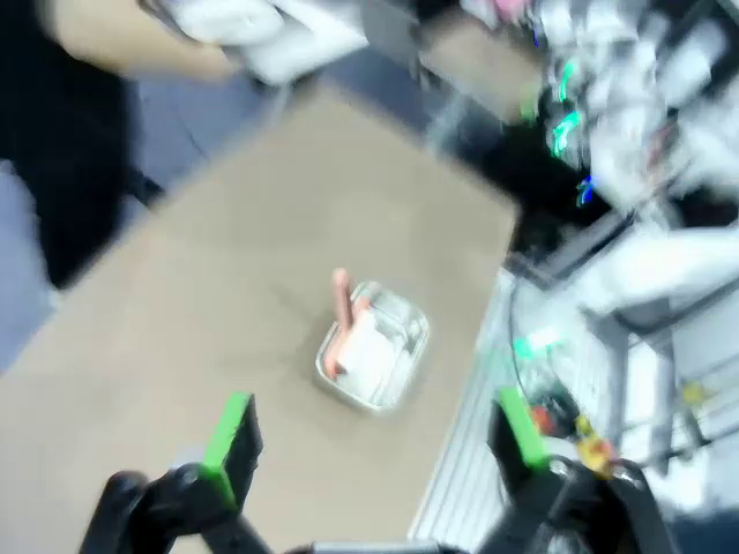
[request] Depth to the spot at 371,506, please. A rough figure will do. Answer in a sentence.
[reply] It's about 53 centimeters away.
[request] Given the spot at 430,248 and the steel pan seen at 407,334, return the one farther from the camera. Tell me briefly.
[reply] Farther: the spot at 430,248
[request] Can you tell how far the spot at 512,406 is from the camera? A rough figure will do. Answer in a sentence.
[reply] I'd say 12 centimeters.
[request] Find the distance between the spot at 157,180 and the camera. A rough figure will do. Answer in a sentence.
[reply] I'd say 162 centimeters.
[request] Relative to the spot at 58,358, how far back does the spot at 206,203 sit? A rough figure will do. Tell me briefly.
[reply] 22 centimeters, approximately.
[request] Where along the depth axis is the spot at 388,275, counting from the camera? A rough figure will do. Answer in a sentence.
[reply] The spot at 388,275 sits about 74 centimeters away.
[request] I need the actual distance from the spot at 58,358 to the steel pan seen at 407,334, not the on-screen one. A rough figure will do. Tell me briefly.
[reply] Close to 53 centimeters.
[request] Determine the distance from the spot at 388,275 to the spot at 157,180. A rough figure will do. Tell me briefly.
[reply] 136 centimeters
